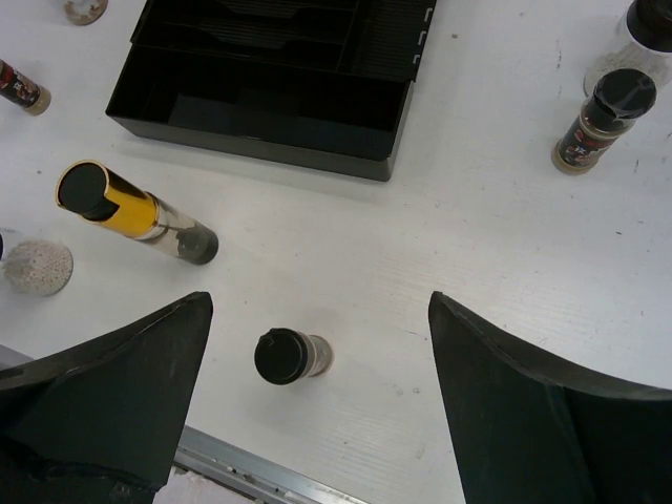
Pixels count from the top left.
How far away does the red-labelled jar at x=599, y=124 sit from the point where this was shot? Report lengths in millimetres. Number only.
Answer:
316
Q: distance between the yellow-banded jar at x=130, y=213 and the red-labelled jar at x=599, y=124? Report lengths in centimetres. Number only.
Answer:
36.8
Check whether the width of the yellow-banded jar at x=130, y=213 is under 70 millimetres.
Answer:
Yep.
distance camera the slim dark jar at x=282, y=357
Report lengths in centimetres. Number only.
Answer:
30.1
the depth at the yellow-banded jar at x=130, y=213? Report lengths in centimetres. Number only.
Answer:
31.1
